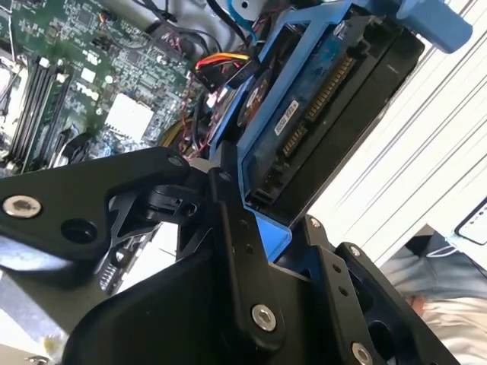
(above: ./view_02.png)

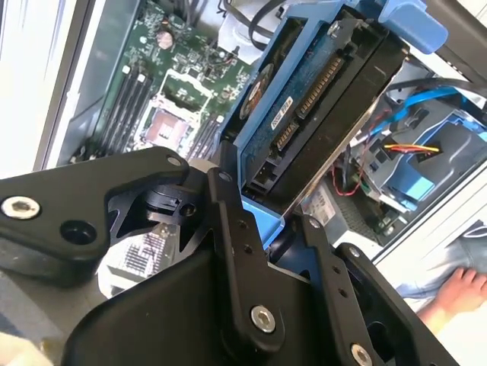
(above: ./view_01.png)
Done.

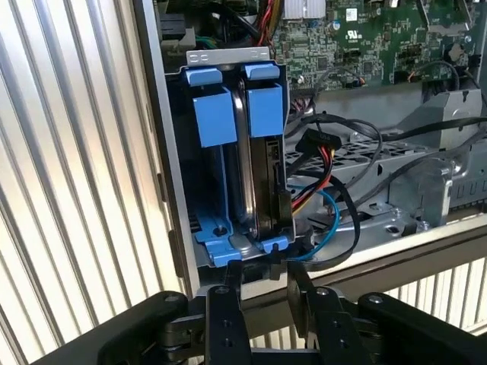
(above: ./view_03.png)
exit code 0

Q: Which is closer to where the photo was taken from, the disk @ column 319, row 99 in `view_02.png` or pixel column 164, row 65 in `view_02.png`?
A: disk @ column 319, row 99 in `view_02.png`
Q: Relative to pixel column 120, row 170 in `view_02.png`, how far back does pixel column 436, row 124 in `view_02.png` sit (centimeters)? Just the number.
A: 29
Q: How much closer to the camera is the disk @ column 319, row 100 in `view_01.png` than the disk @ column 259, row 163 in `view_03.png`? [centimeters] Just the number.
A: 7
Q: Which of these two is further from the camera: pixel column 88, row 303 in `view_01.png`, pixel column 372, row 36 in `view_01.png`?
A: pixel column 372, row 36 in `view_01.png`
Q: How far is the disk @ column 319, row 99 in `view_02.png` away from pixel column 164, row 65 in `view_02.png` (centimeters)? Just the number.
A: 28
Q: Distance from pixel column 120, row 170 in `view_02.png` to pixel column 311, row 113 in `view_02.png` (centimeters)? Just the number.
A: 7
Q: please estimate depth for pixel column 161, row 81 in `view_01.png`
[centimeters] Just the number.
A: 41
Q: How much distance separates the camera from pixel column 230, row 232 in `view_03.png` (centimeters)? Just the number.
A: 21
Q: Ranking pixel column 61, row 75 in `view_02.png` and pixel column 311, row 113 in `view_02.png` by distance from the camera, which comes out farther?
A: pixel column 61, row 75 in `view_02.png`
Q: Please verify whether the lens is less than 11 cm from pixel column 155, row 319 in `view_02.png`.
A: yep
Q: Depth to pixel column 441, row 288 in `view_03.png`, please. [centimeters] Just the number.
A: 52
